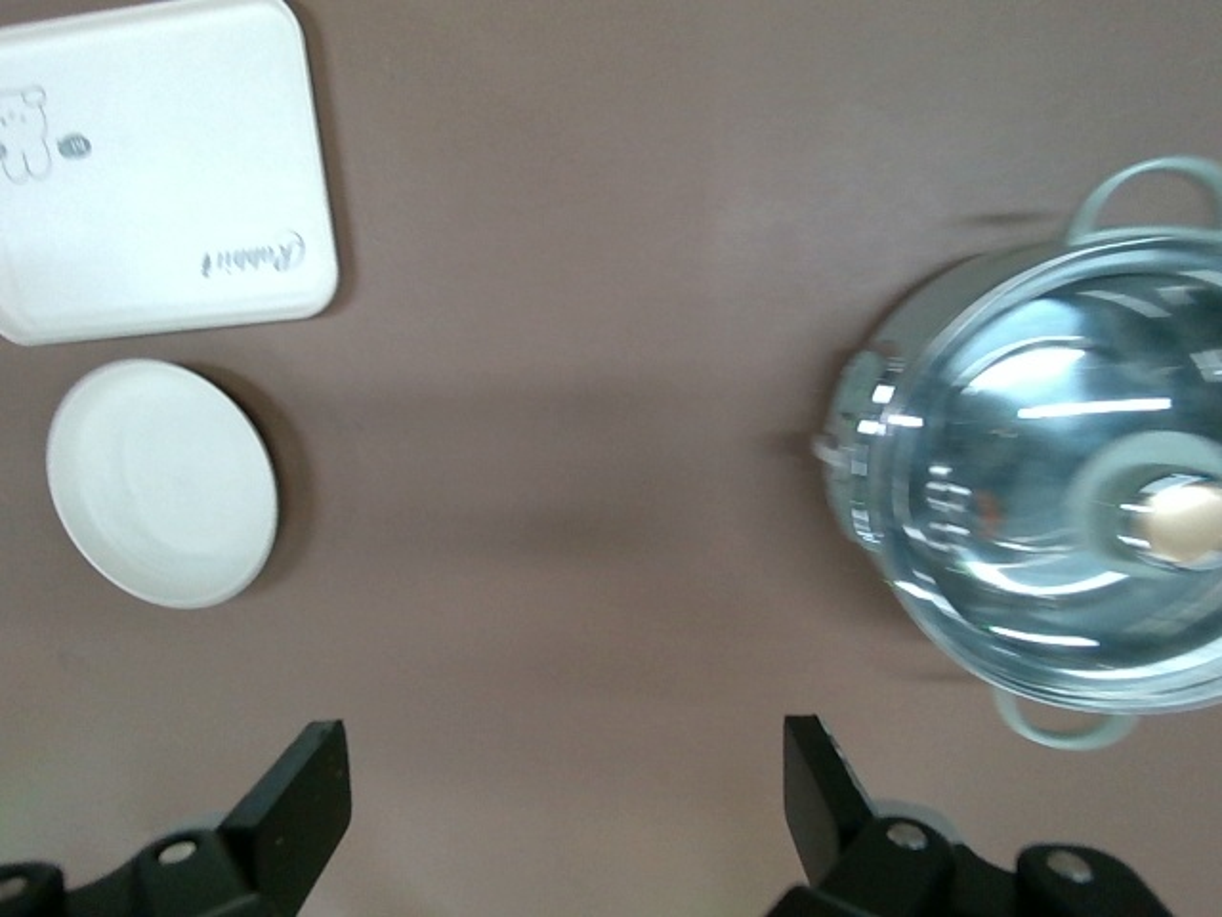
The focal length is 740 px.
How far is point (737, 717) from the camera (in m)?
0.56
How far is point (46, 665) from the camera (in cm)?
66.3
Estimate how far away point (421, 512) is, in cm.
56.8
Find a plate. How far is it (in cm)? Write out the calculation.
Location: (159, 467)
Edges: (71, 392), (254, 575)
Apparent span = sqrt((254 - 71)^2 + (575 - 392)^2) = 259 px
Physical span: about 20.2 cm
Depth = focal length * physical span / apparent span = 740 * 20.2 / 259 = 57.7 cm
